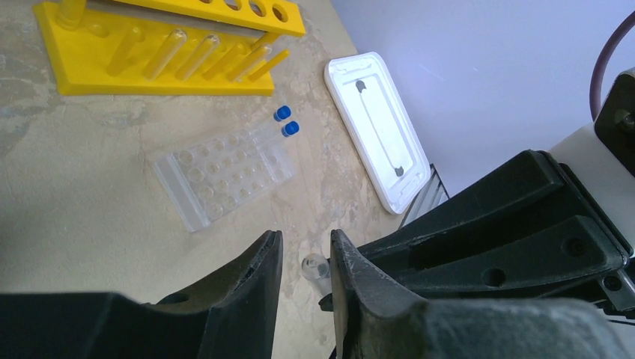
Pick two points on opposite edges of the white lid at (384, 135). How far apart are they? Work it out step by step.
True span ≈ 29.8 cm
Edges: (348, 57), (413, 198)
Span in the image = √((413 - 348)² + (198 - 57)²) = 155 px
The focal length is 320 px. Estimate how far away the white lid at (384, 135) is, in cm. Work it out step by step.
Depth = focal length × true span / span in the image = 320 × 29.8 / 155 = 61.5 cm
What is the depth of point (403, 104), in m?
0.713
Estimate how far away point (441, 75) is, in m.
0.645
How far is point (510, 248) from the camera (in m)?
0.142
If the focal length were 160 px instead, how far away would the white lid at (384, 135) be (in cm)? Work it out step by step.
Depth = focal length × true span / span in the image = 160 × 29.8 / 155 = 30.8 cm
